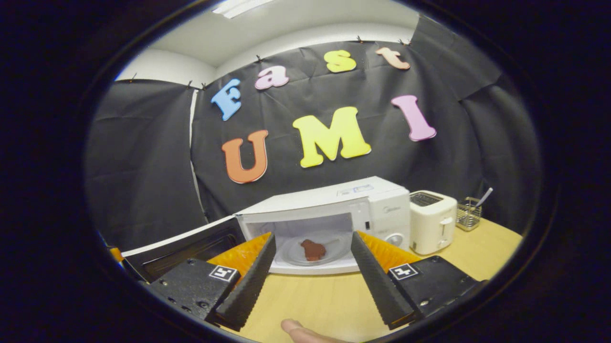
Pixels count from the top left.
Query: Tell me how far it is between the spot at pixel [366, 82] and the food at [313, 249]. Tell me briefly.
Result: 97.4 centimeters or so.
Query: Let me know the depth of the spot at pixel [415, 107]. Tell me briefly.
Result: Roughly 60.4 centimeters from the viewpoint.
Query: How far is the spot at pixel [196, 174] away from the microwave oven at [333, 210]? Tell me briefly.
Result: Around 101.5 centimeters, point to point.
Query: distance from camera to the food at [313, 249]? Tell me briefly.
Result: Estimated at 42.5 centimeters.
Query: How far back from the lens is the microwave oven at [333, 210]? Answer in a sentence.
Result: That's 29.7 centimeters.
